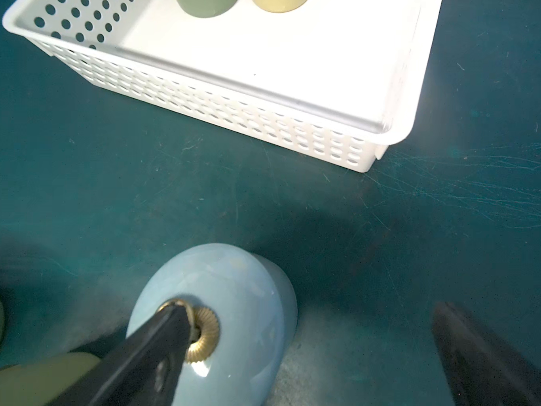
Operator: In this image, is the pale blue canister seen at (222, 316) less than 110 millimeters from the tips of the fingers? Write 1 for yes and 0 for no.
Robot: 1
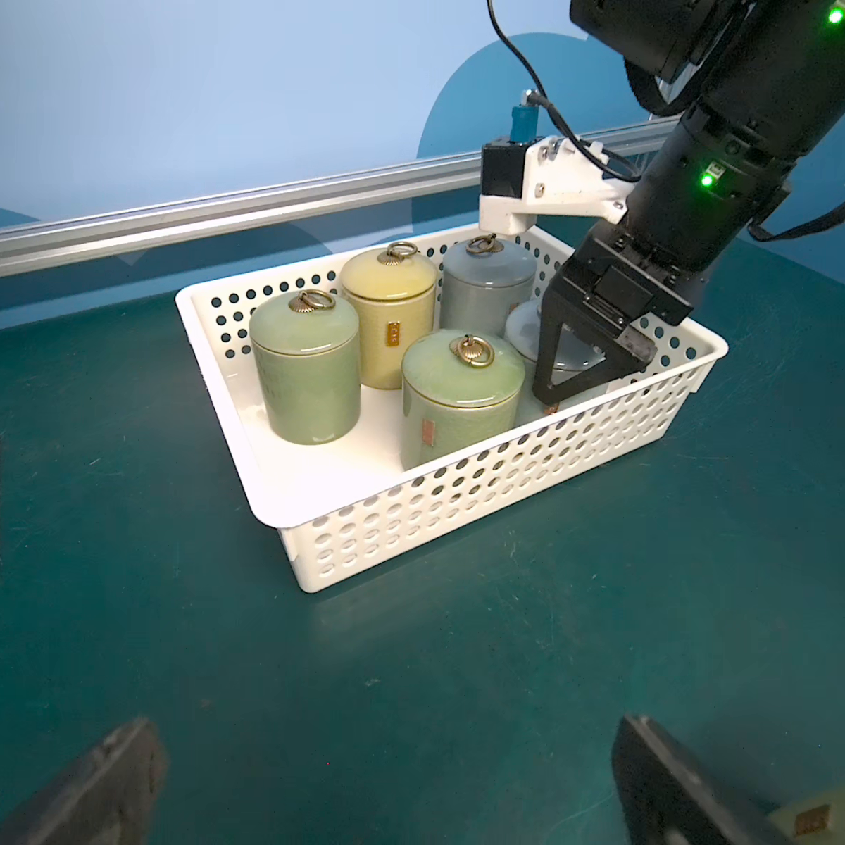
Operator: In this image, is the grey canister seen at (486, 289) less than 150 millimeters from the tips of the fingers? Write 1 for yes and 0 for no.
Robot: 0
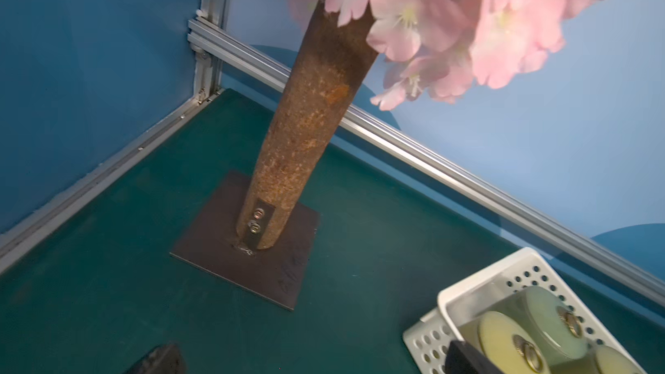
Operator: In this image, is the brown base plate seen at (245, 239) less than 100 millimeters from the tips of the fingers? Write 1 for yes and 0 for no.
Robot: 0
